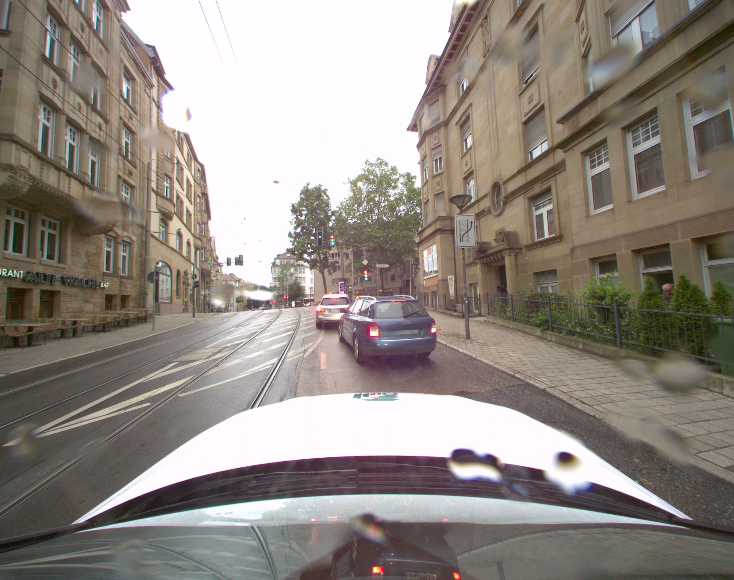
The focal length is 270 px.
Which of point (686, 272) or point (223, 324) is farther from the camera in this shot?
point (223, 324)

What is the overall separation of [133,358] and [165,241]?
63.1 ft

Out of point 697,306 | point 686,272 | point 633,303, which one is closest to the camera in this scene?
point 697,306

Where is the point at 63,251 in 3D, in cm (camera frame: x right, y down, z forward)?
(-1352, -159, 1205)

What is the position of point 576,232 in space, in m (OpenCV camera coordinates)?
(6.27, -1.70, 8.42)

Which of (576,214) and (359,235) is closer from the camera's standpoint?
(576,214)

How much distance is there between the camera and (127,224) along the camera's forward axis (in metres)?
16.5

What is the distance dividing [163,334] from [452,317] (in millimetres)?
13785

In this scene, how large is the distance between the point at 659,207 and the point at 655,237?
26.4 inches

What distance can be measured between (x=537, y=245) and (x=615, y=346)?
260 inches

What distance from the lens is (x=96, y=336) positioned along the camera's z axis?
11484 mm

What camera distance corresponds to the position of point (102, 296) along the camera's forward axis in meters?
14.2

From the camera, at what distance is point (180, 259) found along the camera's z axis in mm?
26333

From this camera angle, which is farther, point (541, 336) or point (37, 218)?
point (37, 218)

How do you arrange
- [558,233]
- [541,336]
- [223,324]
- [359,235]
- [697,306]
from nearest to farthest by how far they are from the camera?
[697,306] → [541,336] → [558,233] → [223,324] → [359,235]

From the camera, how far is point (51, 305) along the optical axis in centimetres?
1158

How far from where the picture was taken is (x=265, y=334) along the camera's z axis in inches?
415

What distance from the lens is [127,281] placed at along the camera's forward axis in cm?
1637

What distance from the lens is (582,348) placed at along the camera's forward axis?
632 centimetres

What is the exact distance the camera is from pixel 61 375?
5890mm

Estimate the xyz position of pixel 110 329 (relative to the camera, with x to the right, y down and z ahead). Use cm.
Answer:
(-1300, 200, 1364)

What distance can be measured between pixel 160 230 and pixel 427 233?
21034 mm

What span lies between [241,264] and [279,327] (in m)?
23.4
